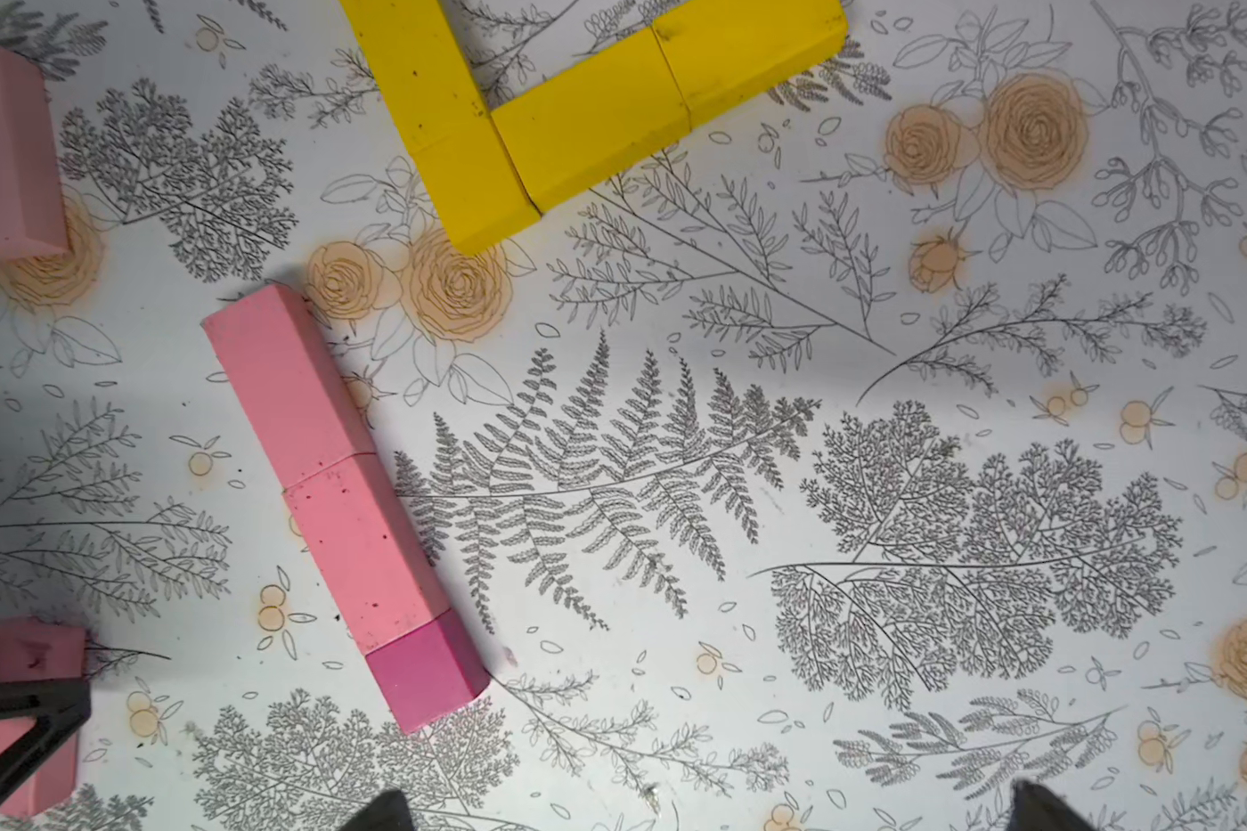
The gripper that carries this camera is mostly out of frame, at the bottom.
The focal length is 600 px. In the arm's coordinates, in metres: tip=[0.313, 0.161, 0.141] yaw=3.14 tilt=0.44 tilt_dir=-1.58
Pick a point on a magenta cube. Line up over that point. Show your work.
Magenta cube: pixel (431, 683)
Where the gripper would land: (706, 615)
Offset right in the image ≈ -0.097 m
Offset up in the image ≈ -0.020 m
Image right, in the arm's axes = (cos(yaw), sin(yaw)) = (cos(3.14), sin(3.14)) = (-1.000, 0.002)
Image up, in the arm's axes = (-sin(yaw), cos(yaw)) = (-0.002, -1.000)
Move = offset right * image right + offset up * image up = -0.097 * (-1.000, 0.002) + (-0.020) * (-0.002, -1.000) = (0.097, 0.020) m
Target = tip + move = (0.313, 0.161) + (0.097, 0.020) = (0.410, 0.181) m
Distance to move = sqrt(0.097^2 + 0.020^2) = 0.099 m
Lined up before the move (within 0.02 m)? 0.099 >= 0.02, so no
